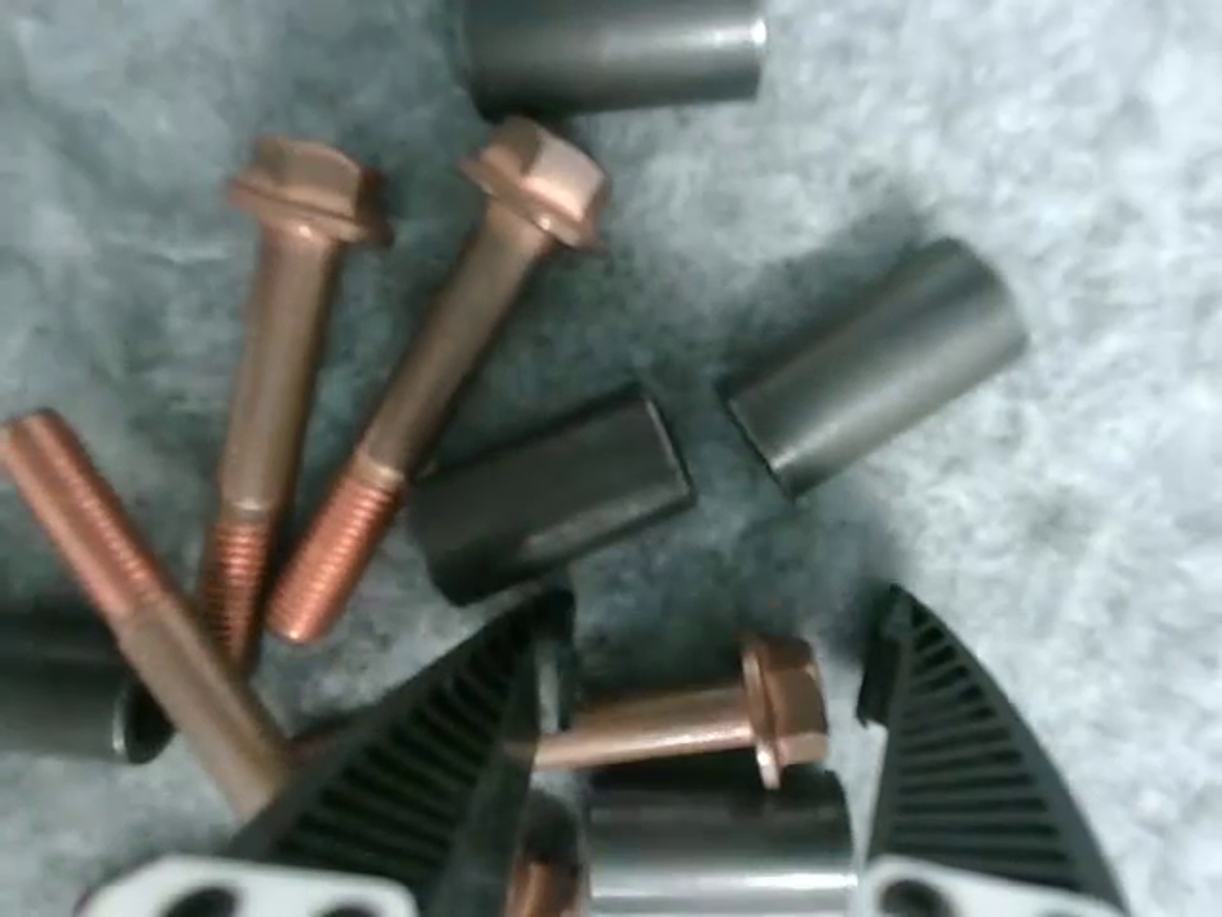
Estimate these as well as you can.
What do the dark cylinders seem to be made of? They seem to be made of metal.
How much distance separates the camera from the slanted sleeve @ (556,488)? 0.102 m
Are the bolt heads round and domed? No, the bolt heads are hexagonal with flanges.
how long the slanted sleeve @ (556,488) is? 0.032 m
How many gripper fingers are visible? Two gripper fingers
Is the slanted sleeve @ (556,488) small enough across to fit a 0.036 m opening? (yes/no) yes
